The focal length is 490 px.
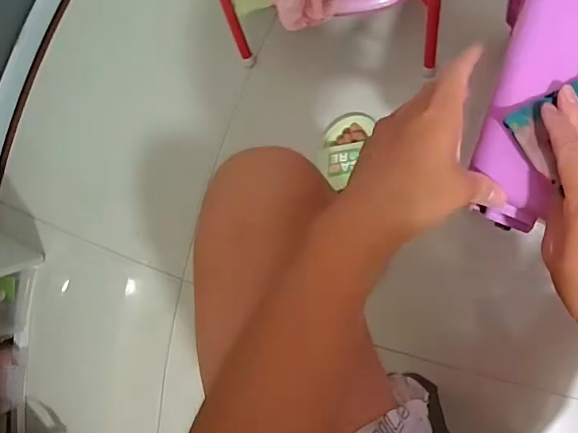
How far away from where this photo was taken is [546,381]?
2.518 ft

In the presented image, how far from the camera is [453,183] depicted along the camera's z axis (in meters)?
0.274

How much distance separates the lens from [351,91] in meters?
0.824

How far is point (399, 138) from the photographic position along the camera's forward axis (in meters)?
0.280

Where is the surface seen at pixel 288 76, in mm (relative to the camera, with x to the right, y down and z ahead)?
(-14, -248, 864)

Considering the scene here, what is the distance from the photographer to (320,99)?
83.2 centimetres

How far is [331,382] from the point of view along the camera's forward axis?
28.6 cm

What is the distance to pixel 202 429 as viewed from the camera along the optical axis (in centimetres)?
28.6

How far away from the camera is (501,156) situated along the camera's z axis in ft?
1.033

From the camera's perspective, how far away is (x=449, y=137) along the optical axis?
27.5 cm
